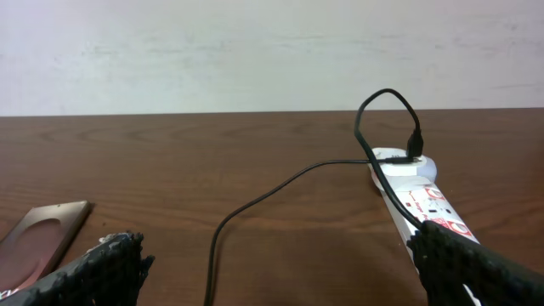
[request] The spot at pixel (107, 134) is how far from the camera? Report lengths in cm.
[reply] 54.4 centimeters
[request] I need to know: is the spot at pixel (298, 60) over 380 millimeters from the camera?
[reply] Yep
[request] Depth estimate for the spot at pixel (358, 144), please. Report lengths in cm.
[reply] 46.8 centimeters
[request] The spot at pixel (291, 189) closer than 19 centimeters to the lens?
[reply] Nope
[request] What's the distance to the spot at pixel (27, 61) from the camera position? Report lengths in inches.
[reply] 22.9 inches
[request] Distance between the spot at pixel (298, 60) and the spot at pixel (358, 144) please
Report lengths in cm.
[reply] 20.2 centimeters
